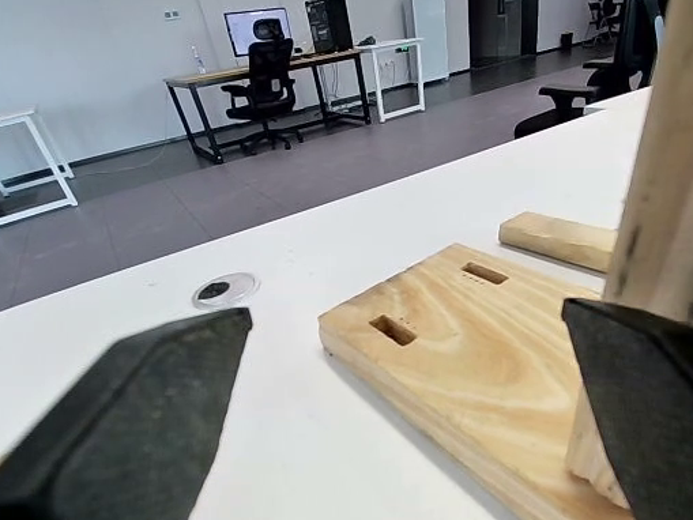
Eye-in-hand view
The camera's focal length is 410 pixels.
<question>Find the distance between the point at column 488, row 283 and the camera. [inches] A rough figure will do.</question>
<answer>11</answer>
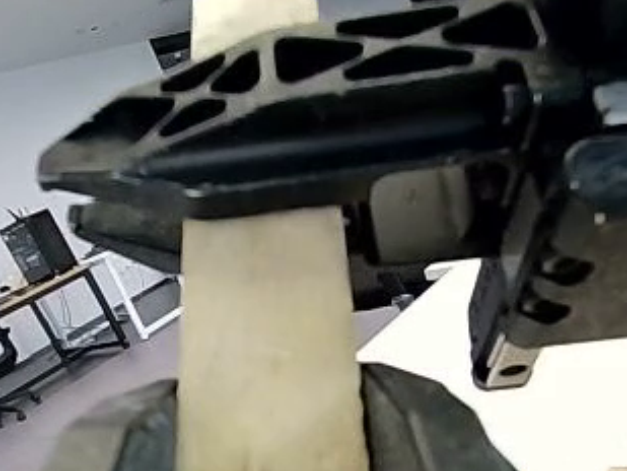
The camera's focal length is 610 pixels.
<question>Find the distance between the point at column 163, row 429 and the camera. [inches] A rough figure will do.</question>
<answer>3</answer>
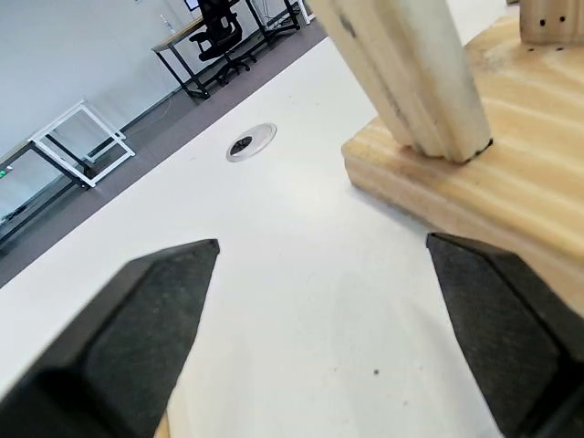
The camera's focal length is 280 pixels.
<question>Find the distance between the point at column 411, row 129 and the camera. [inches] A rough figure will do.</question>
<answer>5</answer>
